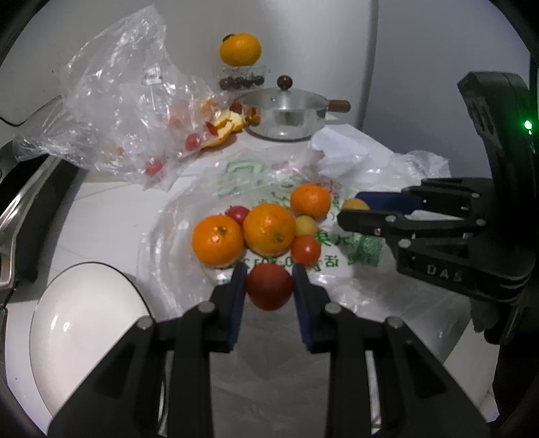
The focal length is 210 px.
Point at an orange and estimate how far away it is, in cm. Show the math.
Pixel: (269, 228)
Opposite edges: (268, 203), (268, 256)
Apparent size = 256 - 203 = 53 px
True size ≈ 4.4 cm
Distance from the camera = focal length · true size / apparent size = 210 · 4.4 / 53 = 17.4 cm
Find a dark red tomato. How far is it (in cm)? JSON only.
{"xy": [269, 286], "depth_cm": 10.6}
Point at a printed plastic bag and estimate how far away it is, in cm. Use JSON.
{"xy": [243, 175], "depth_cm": 19.9}
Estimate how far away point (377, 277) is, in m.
0.16
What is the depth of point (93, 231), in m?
0.20
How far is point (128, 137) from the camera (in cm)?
22.3
